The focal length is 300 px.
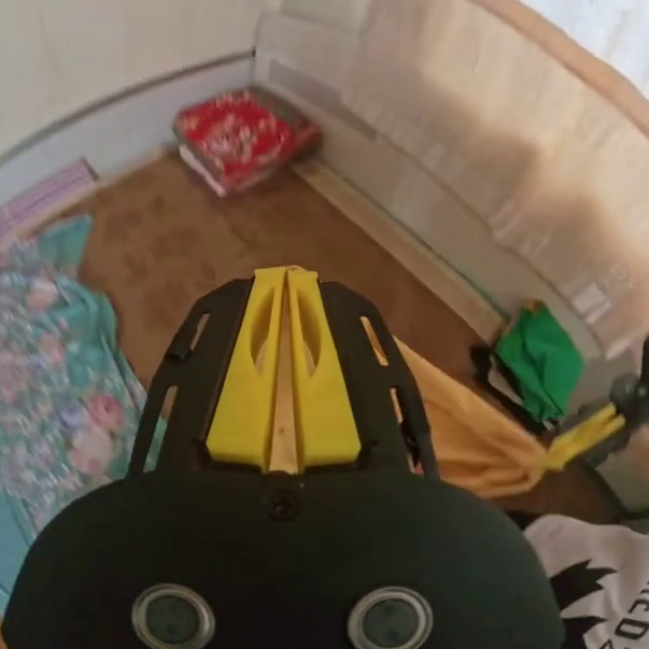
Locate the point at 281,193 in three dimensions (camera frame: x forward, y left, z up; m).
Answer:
(1.369, 0.203, 0.631)

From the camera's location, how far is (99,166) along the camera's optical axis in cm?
120.4

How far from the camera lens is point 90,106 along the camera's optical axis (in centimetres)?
91.7

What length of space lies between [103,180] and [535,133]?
200.1 cm

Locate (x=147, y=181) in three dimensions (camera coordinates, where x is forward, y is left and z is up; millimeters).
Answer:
(1300, 923, 730)

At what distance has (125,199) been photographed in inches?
48.50

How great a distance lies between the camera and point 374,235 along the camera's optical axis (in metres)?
1.32

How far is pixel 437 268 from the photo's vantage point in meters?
1.29

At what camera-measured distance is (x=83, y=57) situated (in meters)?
0.69

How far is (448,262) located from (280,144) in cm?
96.8

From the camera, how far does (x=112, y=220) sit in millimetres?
1174

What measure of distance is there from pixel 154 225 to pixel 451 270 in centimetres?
137.0

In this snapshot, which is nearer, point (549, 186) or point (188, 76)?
point (549, 186)

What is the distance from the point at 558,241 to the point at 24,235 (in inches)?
94.41

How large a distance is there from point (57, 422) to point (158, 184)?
1206 mm

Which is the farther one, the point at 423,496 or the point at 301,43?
the point at 301,43

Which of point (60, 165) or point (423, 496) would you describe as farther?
point (60, 165)

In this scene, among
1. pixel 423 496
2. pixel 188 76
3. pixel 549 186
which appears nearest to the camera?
pixel 423 496

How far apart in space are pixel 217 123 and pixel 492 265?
146.7cm

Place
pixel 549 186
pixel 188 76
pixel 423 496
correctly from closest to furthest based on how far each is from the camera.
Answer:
pixel 423 496 < pixel 549 186 < pixel 188 76

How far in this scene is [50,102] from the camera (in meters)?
0.74

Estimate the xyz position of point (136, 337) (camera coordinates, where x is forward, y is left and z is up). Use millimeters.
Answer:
(987, 685, -67)

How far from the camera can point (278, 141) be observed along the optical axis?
4.170ft
